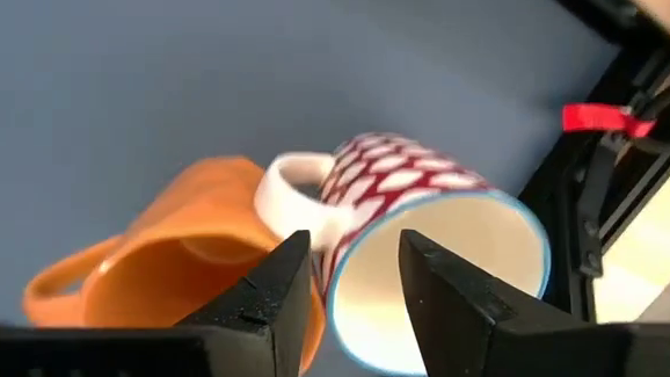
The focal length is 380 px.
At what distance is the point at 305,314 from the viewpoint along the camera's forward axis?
0.303ft

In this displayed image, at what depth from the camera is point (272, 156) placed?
0.732 ft

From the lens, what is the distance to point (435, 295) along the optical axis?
79 mm

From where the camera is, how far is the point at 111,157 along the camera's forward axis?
0.676 feet

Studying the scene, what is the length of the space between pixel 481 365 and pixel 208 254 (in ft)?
0.651

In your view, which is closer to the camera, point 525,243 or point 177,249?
point 525,243

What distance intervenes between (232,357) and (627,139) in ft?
0.857

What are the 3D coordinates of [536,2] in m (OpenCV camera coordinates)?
(0.111, -0.103, 0.209)

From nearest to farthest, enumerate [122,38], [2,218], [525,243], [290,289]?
[290,289]
[525,243]
[122,38]
[2,218]

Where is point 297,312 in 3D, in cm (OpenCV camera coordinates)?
(-0.8, 2.7, 8.2)

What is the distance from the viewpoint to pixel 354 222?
14.0cm

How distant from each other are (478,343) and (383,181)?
0.300 ft

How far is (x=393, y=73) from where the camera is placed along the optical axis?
0.214 meters

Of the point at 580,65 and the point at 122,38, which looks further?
the point at 580,65

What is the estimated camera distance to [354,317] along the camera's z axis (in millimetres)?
147

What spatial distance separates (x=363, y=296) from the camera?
148 millimetres

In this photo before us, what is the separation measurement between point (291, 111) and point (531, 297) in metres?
0.170

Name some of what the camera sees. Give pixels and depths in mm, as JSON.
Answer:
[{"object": "red-patterned white mug", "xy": [476, 237], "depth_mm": 150}, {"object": "orange mug", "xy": [180, 268], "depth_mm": 208}]
